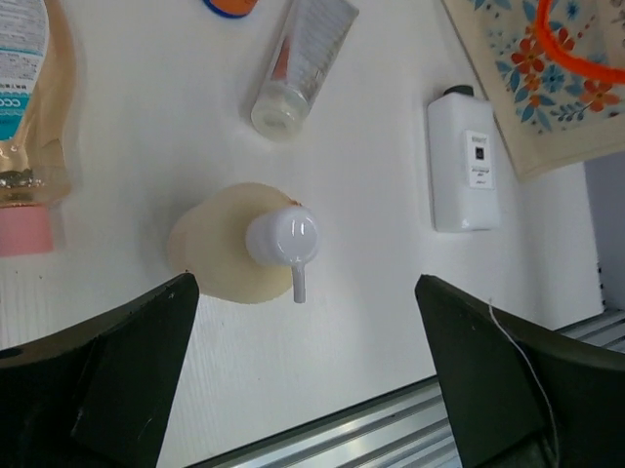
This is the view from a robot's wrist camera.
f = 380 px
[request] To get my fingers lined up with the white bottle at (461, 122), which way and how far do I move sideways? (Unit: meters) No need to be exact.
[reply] Right: 0.17 m
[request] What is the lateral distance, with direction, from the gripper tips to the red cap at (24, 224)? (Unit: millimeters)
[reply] Left: 182 mm
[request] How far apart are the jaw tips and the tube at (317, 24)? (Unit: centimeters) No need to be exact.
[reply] 33 cm
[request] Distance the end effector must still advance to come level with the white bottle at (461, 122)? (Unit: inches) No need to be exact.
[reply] 12 in
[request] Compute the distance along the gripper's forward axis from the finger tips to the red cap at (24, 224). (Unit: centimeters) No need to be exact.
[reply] 8 cm
